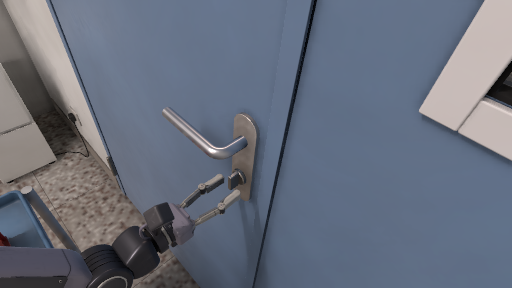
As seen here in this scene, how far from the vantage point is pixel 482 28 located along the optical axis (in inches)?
7.26

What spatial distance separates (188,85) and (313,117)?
25.9 cm

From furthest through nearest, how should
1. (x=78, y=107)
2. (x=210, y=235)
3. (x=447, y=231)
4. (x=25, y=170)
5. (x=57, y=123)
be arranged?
1. (x=57, y=123)
2. (x=25, y=170)
3. (x=78, y=107)
4. (x=210, y=235)
5. (x=447, y=231)

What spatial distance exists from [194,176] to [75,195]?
1196 mm

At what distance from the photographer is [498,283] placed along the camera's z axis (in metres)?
0.27

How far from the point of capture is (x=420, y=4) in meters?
0.21

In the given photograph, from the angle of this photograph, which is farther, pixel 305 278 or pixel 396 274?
pixel 305 278

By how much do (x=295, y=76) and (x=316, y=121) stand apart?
0.184ft

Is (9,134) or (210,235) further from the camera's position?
(9,134)

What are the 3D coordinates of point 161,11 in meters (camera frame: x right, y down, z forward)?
(-0.146, -0.204, 0.459)

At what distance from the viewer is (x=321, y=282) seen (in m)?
0.50

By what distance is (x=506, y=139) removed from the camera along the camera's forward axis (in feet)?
0.67

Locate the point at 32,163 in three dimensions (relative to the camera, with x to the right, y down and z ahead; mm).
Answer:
(-1198, 105, 1599)

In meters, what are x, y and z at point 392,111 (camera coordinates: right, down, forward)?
(0.120, -0.029, 0.262)

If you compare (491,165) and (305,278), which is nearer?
(491,165)

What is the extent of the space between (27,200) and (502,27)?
833mm

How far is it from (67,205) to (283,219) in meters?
1.45

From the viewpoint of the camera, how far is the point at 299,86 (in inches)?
12.92

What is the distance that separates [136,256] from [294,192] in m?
0.23

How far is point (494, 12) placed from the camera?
177 mm

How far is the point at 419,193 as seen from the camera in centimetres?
28.1

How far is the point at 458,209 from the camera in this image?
0.855ft

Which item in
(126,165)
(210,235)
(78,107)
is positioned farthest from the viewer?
(78,107)
